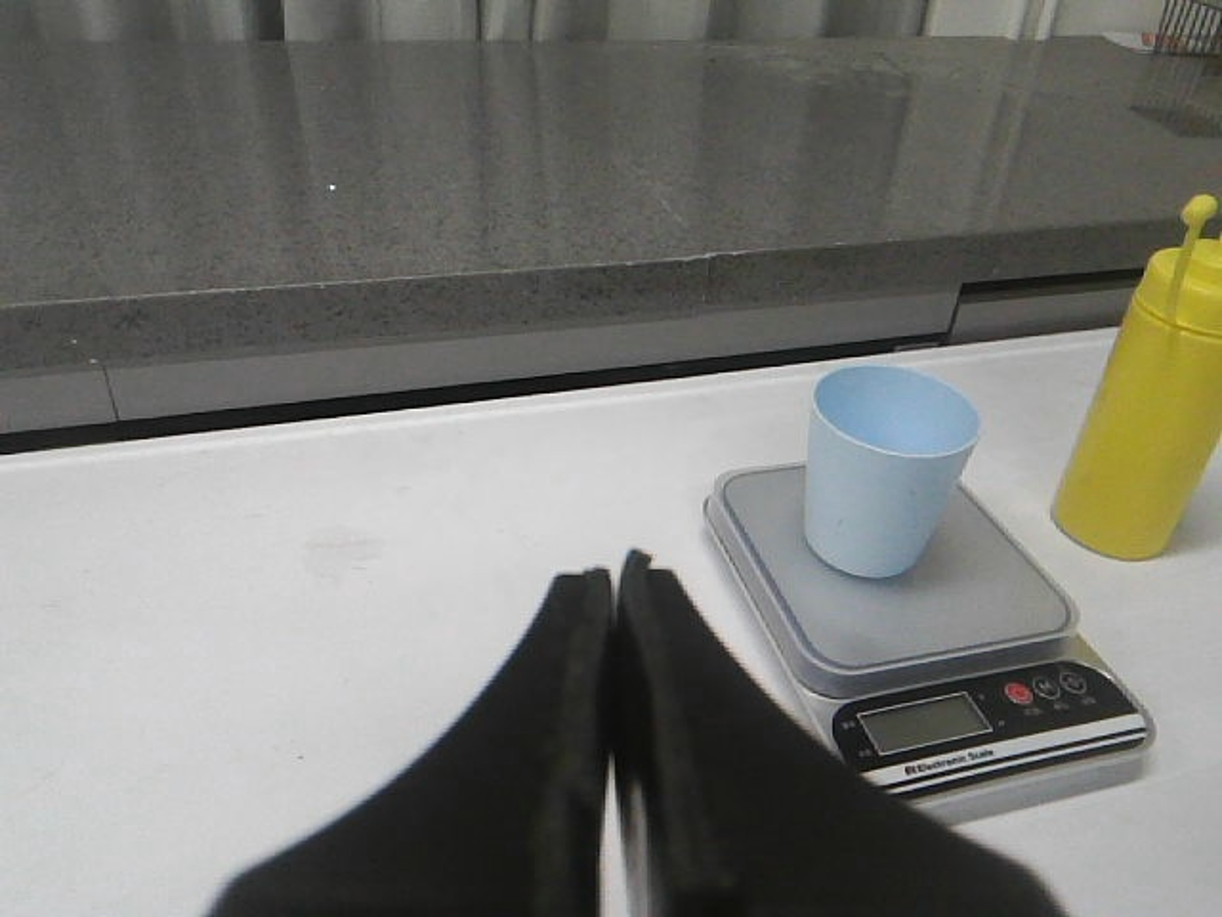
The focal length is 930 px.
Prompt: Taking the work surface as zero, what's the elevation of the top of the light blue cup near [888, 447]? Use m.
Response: 0.118 metres

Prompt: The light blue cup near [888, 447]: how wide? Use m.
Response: 0.066 metres

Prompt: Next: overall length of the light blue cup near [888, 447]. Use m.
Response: 0.100 metres

